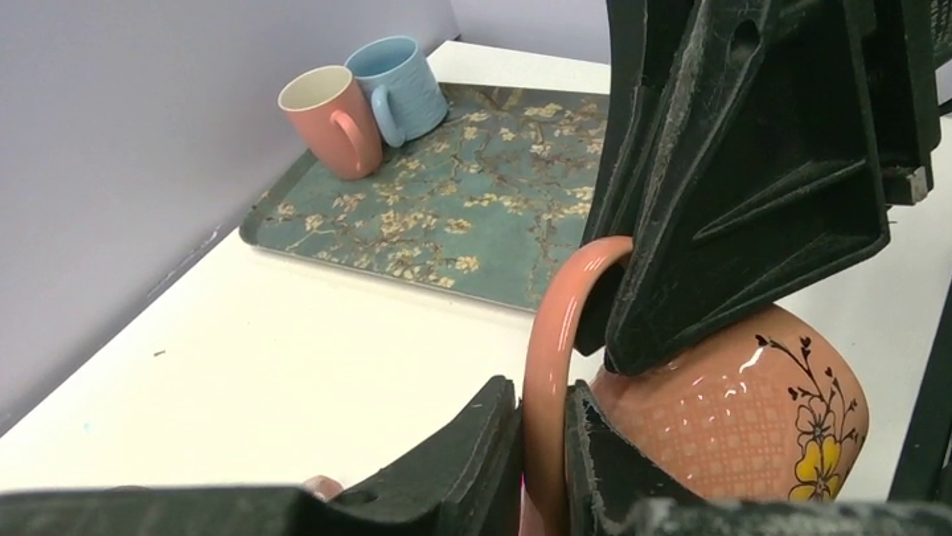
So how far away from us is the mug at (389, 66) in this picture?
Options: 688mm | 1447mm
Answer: 688mm
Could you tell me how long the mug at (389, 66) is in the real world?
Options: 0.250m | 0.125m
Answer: 0.125m
